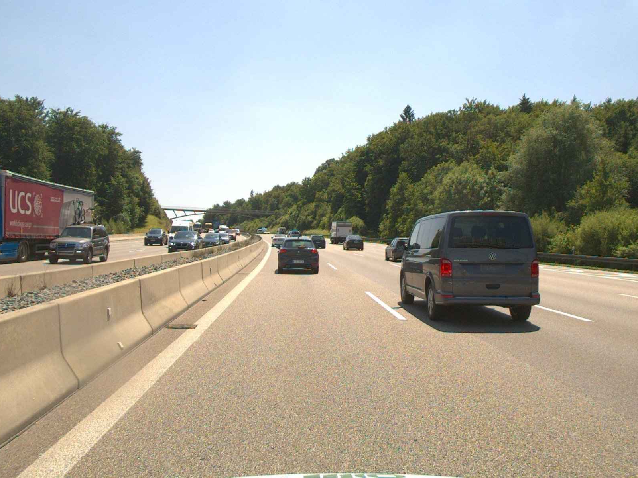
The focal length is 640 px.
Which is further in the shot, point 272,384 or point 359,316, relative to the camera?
point 359,316

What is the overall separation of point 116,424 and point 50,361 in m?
1.12

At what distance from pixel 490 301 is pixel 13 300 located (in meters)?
7.15

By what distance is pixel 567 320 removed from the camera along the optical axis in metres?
12.2

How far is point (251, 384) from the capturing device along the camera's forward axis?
6654 mm

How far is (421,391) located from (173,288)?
7.02m

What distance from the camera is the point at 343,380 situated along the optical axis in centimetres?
691

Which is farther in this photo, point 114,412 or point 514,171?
point 514,171

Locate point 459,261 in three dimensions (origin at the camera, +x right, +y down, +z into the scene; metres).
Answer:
(2.21, 0.34, 10.18)

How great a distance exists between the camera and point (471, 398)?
620 centimetres

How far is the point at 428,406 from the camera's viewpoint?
5.88 m

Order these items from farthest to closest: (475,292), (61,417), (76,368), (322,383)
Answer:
(475,292) > (322,383) > (76,368) > (61,417)

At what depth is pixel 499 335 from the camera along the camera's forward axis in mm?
10218

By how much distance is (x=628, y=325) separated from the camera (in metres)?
11.5

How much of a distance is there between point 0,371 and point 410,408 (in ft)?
11.3

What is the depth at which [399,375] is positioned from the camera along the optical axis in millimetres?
7185

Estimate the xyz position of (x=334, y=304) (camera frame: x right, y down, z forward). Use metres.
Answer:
(0.36, 1.43, 14.67)

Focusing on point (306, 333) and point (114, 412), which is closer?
point (114, 412)

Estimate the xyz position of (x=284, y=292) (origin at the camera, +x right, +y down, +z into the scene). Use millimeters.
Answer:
(-933, 1409, 17625)

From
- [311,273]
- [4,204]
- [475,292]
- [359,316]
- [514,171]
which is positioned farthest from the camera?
[514,171]

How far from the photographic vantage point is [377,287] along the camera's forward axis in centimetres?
1980

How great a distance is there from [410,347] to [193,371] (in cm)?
319

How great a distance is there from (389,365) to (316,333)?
265cm
